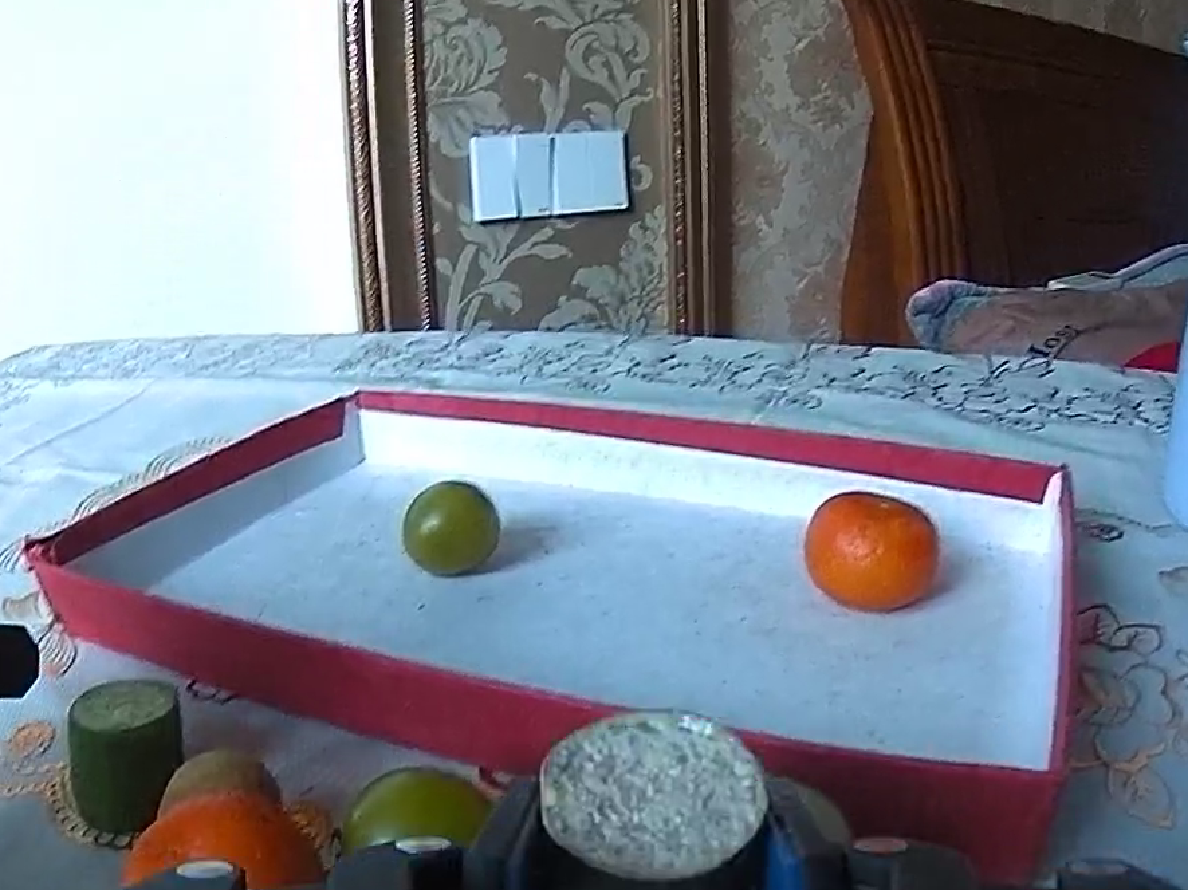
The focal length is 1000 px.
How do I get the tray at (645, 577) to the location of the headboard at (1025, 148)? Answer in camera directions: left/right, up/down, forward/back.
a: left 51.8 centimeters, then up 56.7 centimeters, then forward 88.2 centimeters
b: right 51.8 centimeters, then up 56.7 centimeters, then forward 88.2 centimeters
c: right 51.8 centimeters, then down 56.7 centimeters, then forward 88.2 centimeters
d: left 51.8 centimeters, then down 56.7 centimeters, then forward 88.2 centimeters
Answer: b: right 51.8 centimeters, then up 56.7 centimeters, then forward 88.2 centimeters
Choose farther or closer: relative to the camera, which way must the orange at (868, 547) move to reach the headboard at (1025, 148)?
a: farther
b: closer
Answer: a: farther
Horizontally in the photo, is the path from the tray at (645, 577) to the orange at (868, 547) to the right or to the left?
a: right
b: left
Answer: a: right
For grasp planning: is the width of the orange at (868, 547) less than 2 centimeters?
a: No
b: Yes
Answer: a: No
